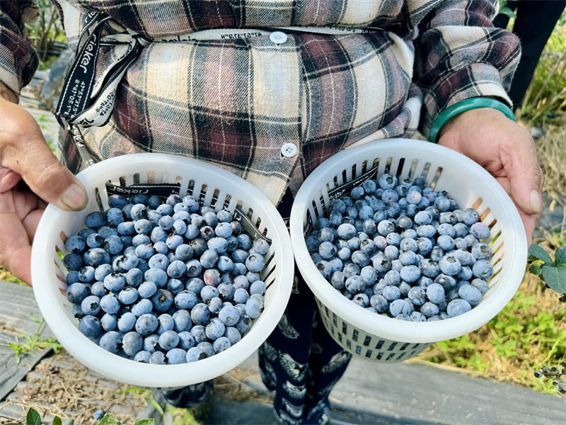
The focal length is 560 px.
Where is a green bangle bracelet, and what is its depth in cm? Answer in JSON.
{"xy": [464, 108], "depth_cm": 50.6}
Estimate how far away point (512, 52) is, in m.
0.504
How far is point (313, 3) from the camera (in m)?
0.393
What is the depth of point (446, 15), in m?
0.499
